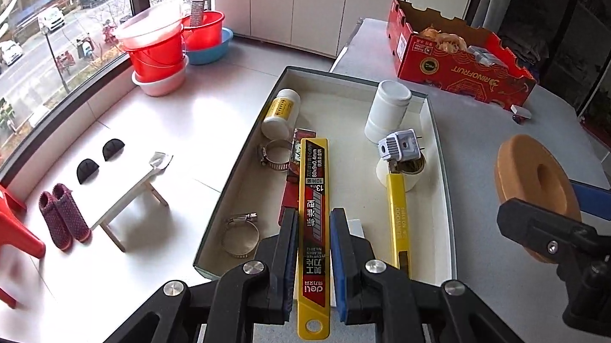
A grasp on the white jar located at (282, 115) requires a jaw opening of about 33 mm.
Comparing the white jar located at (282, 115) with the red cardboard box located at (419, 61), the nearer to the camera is the white jar.
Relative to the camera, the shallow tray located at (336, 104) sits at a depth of 354 mm.
